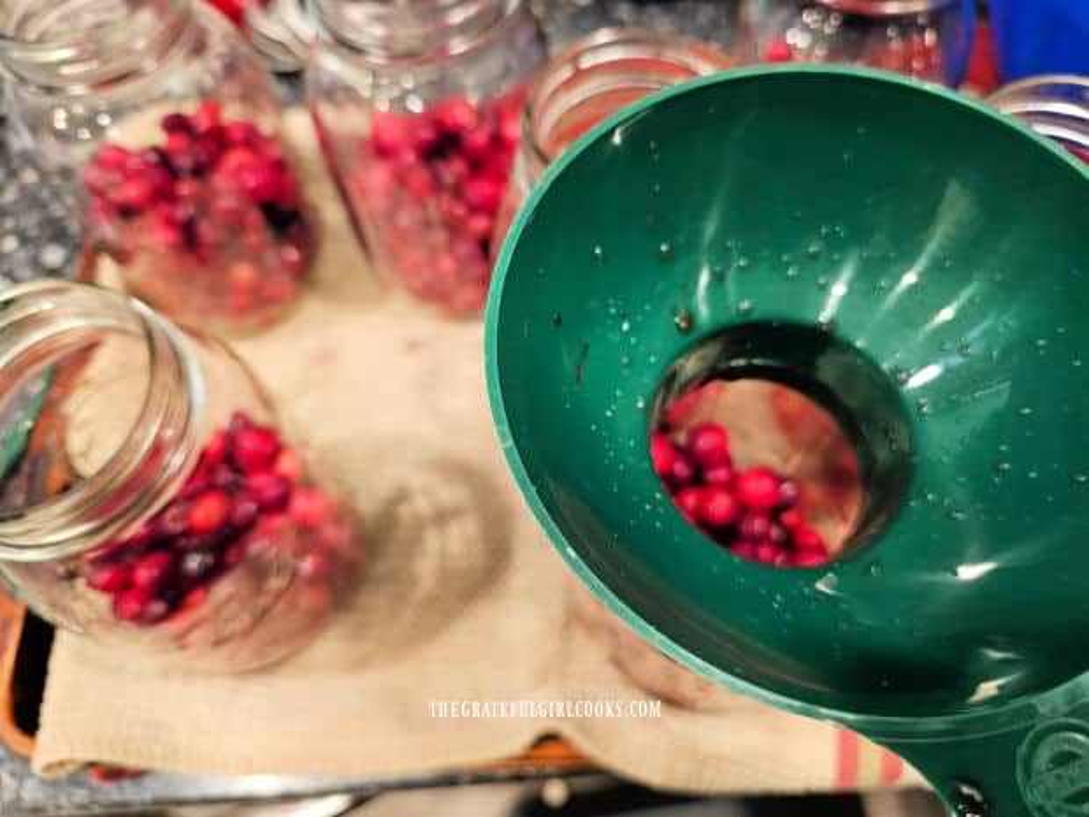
Is the spot at pixel [972, 531] farther from the camera than the spot at pixel [173, 139], or is it the other way around?
Answer: The spot at pixel [173, 139].
Is the jar rim seen at [606, 57] farther from the camera than the spot at pixel [1017, 622], or is it the other way around?
Answer: The jar rim seen at [606, 57].
Give the depth of the spot at pixel [833, 229] relative to the camera.
Answer: Approx. 43.0 cm.
how far away is the spot at pixel [173, 139] from the jar rim seen at [606, 57]
Answer: Approx. 18.2 cm.
